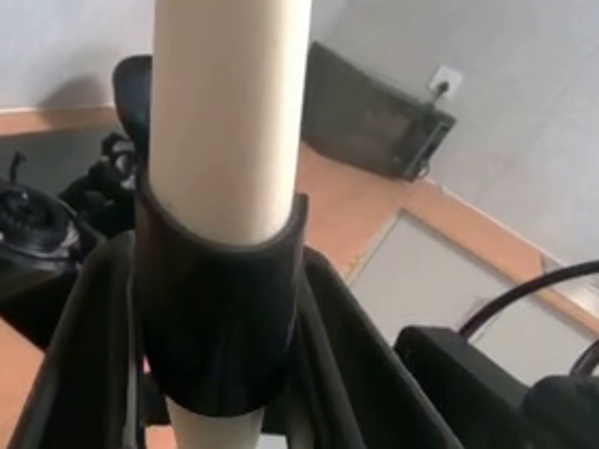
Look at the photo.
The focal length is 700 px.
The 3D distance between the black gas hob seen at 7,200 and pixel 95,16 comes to forty-one centimetres.
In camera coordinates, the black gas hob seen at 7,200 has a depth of seventy-five centimetres.
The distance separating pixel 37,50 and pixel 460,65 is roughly one hundred twenty-one centimetres.
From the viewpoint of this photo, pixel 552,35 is one hundred eighty-four centimetres away.
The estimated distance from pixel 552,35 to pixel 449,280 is sixty-five centimetres.
